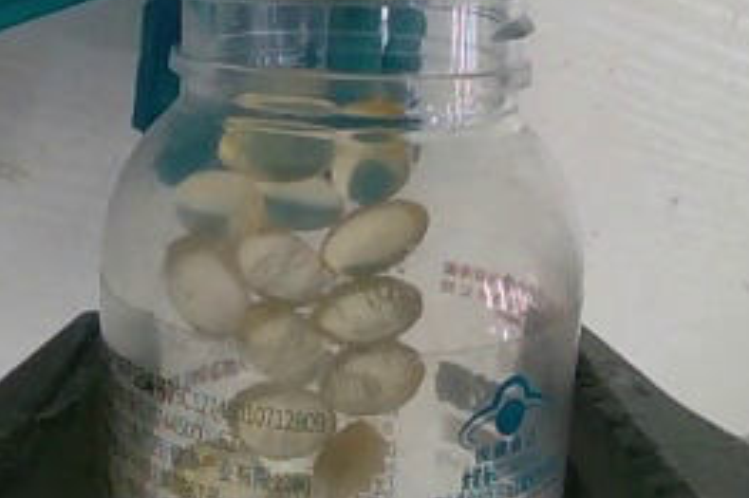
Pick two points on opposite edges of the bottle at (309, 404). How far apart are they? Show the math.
Real span ≈ 4.6 cm
Edges: (106, 404), (568, 404)
Apparent span = 568 - 106 = 462 px
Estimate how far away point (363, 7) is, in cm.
9.8
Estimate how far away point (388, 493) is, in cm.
10.0
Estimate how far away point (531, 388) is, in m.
0.105
